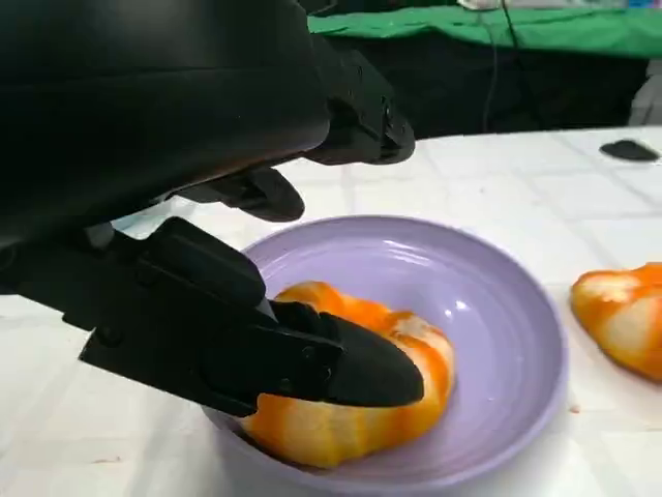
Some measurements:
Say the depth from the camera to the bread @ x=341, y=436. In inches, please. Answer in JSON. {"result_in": 6.3}
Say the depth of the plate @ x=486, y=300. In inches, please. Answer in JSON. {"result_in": 9.9}
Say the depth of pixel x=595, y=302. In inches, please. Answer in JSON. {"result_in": 9.1}
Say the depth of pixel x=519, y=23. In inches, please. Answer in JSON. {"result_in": 26.3}
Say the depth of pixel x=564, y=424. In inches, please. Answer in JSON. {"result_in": 7.6}
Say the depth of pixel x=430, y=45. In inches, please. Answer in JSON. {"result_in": 26.9}
